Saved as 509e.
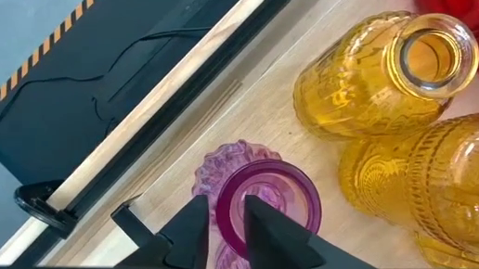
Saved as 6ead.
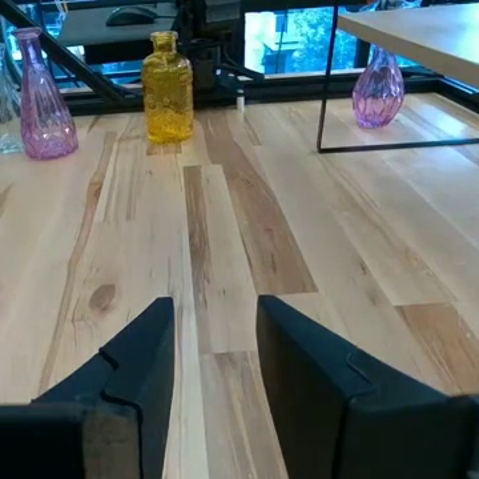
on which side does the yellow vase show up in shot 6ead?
left
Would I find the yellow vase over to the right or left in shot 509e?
right
